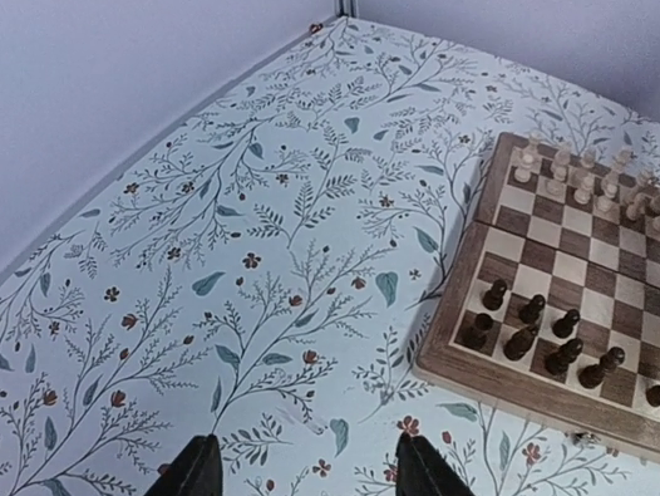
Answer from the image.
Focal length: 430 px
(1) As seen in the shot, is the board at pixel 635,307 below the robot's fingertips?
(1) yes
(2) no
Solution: 2
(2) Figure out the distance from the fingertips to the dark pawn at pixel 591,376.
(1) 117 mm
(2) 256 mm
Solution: 2
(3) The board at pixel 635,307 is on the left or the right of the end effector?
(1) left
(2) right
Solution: 2
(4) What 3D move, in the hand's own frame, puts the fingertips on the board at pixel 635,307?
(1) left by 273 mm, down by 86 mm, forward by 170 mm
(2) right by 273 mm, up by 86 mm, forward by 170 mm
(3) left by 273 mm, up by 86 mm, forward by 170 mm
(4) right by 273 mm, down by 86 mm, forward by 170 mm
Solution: 4
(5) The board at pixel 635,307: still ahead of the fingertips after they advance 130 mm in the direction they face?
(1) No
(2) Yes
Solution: 2
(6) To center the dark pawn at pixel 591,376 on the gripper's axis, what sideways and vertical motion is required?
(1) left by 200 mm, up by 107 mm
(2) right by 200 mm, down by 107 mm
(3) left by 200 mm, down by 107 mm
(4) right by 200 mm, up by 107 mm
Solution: 2
